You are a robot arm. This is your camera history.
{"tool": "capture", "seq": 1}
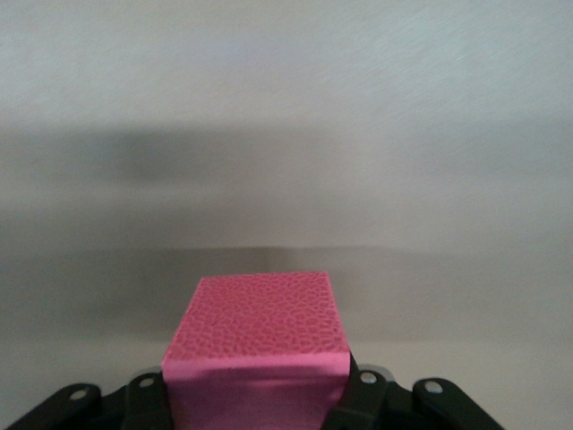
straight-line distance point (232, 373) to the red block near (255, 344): 11 millimeters
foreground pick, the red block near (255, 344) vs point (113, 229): The red block near (255, 344)
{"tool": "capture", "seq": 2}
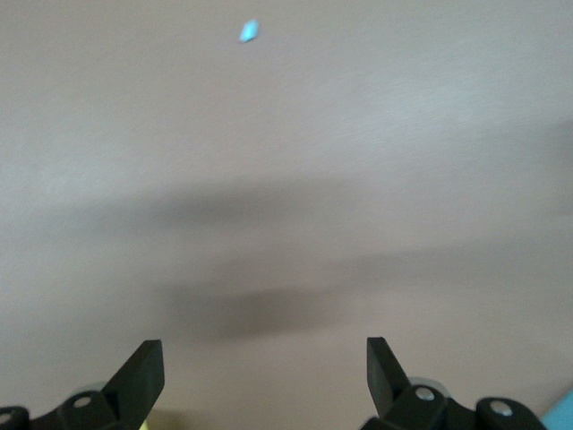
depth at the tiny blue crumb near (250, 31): 235 millimeters
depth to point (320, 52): 235 millimeters
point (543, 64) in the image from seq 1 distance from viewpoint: 180 millimeters
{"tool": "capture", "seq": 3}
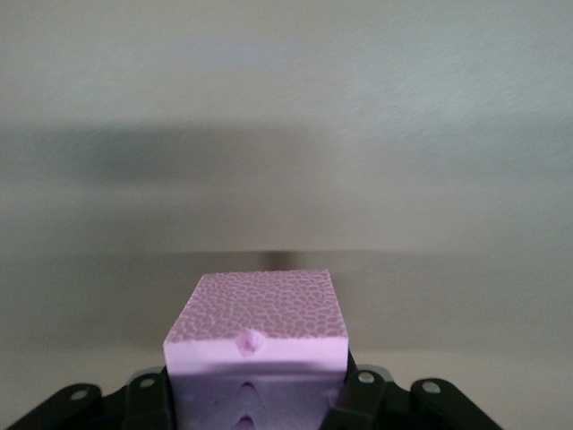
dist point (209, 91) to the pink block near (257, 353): 135 millimeters
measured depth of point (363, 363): 224 millimeters
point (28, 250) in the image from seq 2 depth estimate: 271 millimeters
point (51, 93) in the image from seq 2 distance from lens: 251 millimeters
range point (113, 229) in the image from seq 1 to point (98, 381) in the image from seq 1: 113 millimeters
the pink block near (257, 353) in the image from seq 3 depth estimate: 112 millimeters
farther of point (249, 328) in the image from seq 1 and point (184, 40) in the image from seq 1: Point (184, 40) in the image from seq 1
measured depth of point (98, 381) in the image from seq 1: 239 millimeters
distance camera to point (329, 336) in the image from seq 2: 268 millimeters
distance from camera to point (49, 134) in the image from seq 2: 256 millimeters
